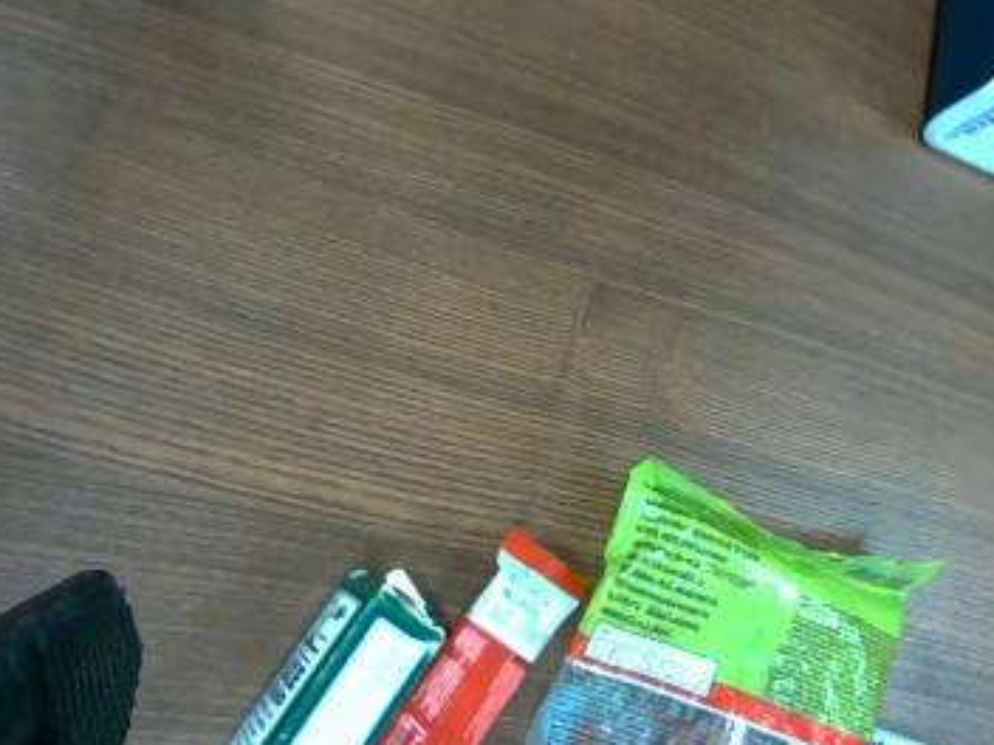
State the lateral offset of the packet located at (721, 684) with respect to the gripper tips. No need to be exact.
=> The horizontal offset in the image from the tool tip to the packet located at (721, 684) is 0.04m to the right.
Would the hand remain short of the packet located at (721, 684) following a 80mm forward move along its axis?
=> yes
